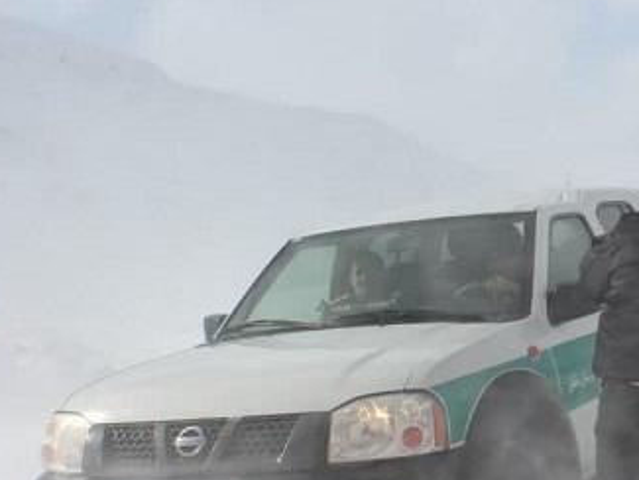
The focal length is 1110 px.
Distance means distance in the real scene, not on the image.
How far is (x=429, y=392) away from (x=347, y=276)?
158cm

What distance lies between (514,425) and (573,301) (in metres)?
0.56

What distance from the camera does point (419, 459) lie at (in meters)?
3.92

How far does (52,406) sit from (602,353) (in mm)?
9936

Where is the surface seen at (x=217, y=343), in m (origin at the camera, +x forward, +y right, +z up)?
(5.35, -0.48, -0.49)

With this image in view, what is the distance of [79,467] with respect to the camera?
4.45 meters

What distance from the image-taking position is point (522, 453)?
169 inches

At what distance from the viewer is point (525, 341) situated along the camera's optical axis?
4579mm

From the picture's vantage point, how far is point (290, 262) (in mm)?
5856

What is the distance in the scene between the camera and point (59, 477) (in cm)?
451

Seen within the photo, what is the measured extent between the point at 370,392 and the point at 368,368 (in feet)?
0.46

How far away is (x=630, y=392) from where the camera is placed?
13.1 feet

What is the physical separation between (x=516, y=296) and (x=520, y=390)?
600 mm

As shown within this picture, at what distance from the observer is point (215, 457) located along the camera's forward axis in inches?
162

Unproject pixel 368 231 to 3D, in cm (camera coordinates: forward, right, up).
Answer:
(565, 25, 4)

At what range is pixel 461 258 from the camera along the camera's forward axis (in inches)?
205

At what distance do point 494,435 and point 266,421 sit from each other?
2.82 ft

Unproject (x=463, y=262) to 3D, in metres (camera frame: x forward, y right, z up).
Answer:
(5.17, 0.67, -0.11)
